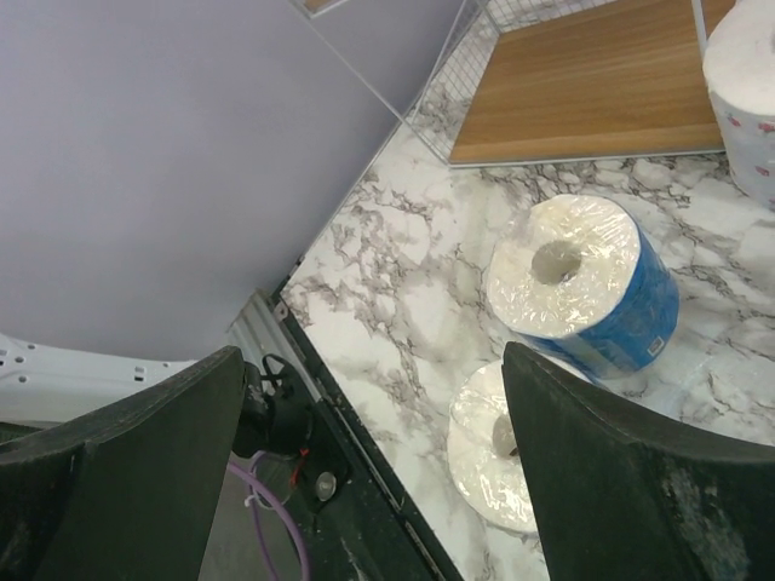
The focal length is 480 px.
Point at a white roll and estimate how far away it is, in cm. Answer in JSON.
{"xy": [488, 475], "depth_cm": 29.7}
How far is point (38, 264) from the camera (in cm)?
60.8
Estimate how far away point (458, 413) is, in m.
0.330
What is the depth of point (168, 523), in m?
0.098
